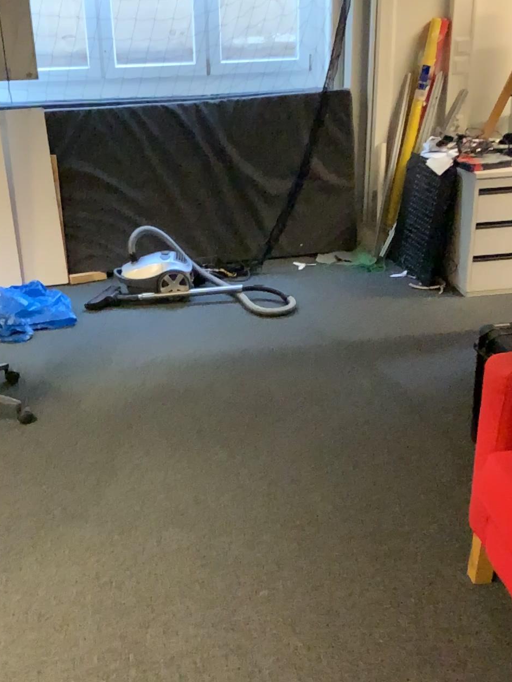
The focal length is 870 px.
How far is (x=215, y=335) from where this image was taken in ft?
12.9

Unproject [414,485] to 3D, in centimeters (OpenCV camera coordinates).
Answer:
(50, 45, 272)

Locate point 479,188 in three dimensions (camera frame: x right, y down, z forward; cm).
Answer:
(107, -72, 421)

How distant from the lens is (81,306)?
4.23m

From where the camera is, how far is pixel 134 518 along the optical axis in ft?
8.46

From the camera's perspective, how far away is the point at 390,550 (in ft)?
7.89

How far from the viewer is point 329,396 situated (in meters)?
3.33

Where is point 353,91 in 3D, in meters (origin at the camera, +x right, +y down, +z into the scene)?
(0.53, -1.37, 4.83)

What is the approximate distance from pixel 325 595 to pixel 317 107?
11.0 feet

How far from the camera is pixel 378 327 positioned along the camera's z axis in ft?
13.1

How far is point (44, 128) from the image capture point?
462 centimetres

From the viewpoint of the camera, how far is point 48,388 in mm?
3433

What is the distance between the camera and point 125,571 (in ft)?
7.68

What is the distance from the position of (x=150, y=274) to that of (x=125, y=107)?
103cm

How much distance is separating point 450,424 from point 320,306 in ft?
4.26
